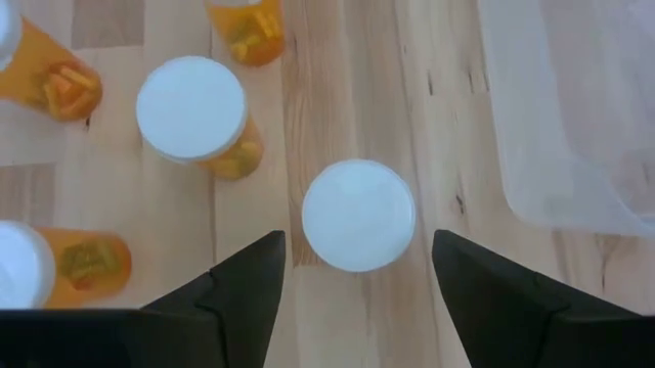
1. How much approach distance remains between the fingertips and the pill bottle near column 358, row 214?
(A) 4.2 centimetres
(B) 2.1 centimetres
(B) 2.1 centimetres
